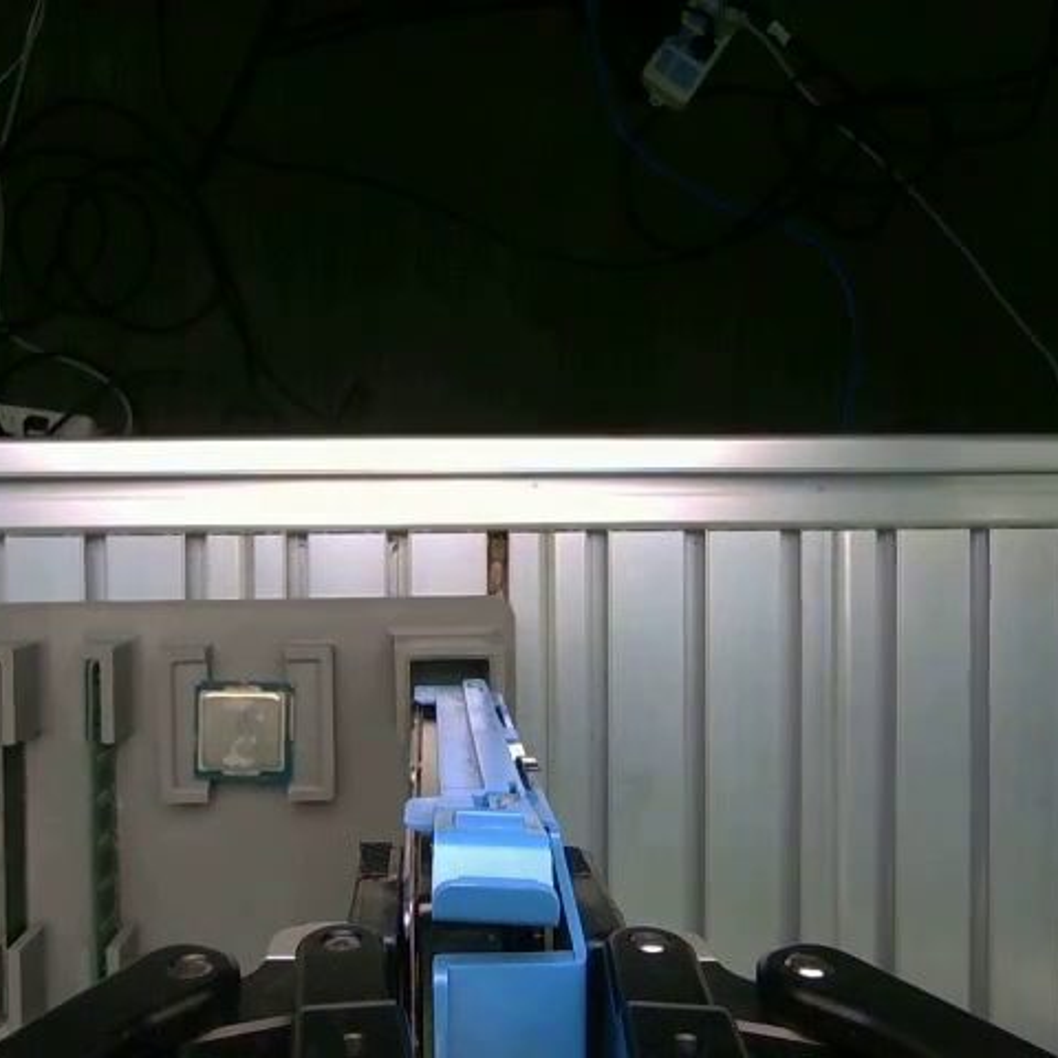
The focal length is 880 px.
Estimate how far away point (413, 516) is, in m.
0.348
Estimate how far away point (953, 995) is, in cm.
35.7
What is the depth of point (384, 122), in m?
1.166
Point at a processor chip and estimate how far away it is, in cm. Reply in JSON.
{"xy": [243, 717], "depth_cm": 32.4}
